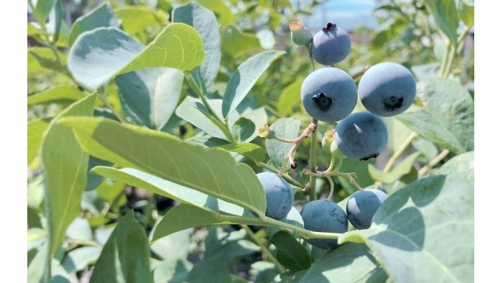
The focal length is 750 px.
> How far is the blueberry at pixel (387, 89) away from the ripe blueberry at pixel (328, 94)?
That's roughly 16 mm.
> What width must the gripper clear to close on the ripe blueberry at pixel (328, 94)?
Roughly 16 mm.
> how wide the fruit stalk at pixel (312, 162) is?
roughly 2 mm
